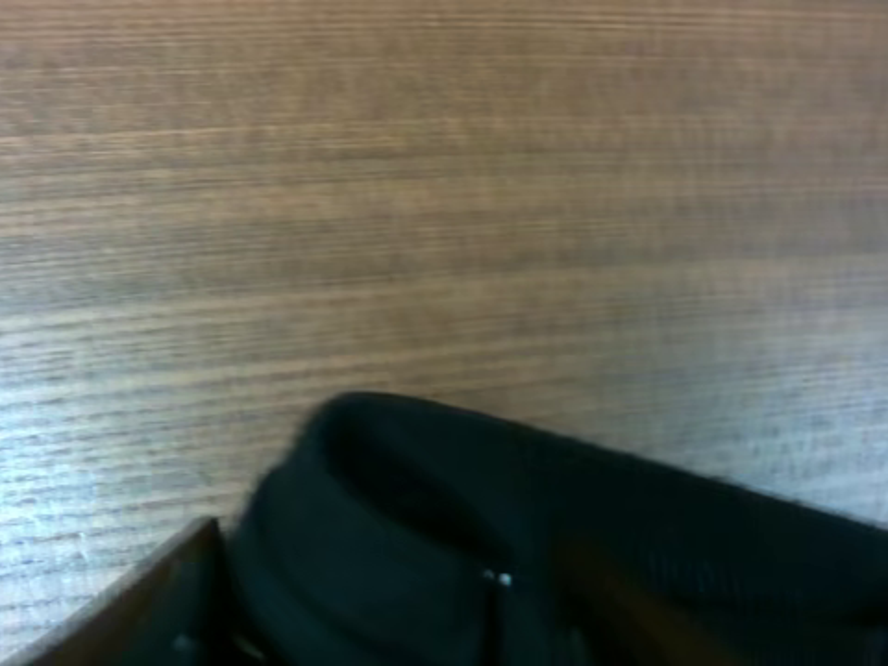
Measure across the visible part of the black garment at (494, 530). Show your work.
Real span ≈ 13.1 cm
Endpoints: (237, 530), (879, 530)
Apparent span = 879 − 237 = 642 px
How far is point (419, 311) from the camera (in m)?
0.124
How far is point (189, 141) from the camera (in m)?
0.125
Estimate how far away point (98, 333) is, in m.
0.115
